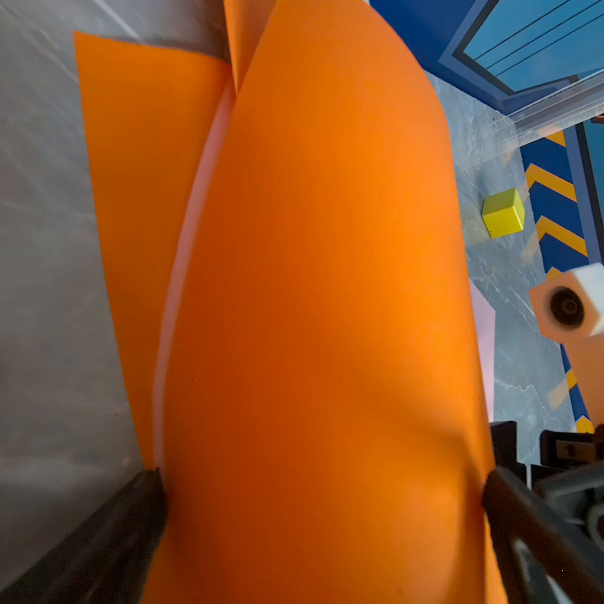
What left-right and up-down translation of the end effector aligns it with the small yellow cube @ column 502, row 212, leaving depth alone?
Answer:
right 17.1 centimeters; up 0.9 centimeters
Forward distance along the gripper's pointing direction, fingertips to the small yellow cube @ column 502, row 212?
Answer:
26.3 centimeters
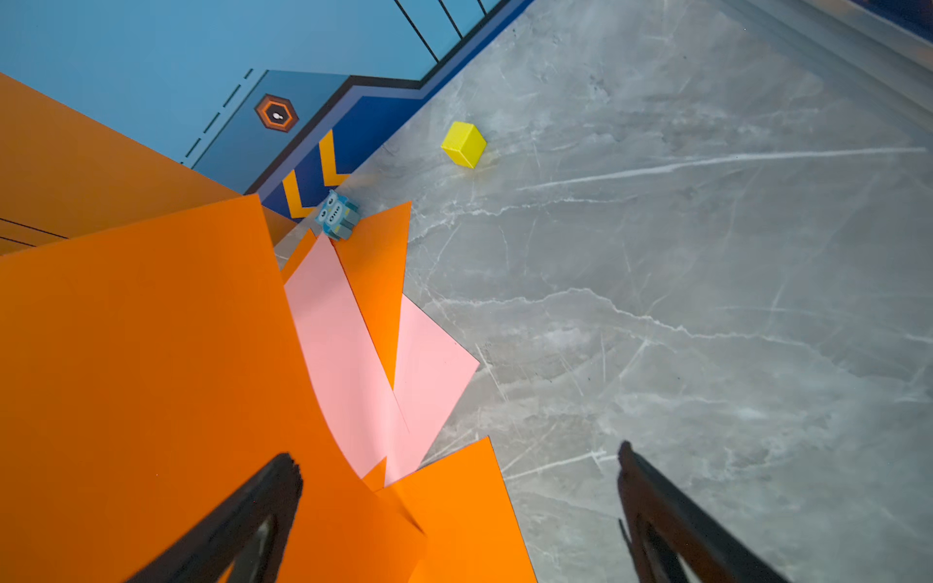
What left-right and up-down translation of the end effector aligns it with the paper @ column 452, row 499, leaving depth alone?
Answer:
left 0.5 centimeters; down 17.0 centimeters
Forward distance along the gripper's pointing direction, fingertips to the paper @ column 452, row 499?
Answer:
9.9 centimeters
